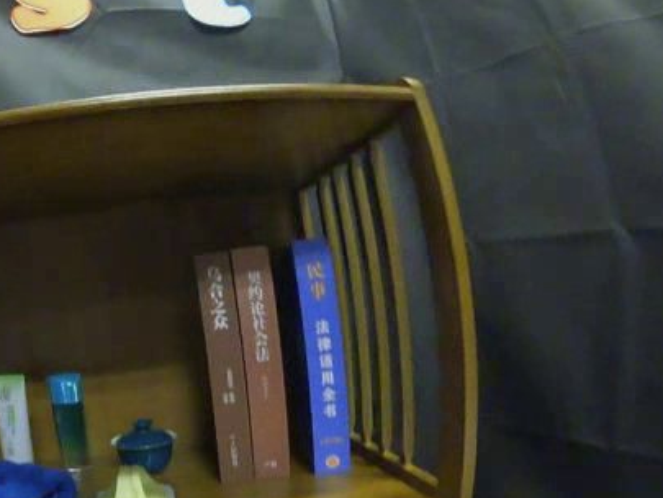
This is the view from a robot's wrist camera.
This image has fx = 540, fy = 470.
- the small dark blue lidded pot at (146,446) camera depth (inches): 19.7
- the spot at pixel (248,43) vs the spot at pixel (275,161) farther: spot at pixel (248,43)
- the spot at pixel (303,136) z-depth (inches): 19.2
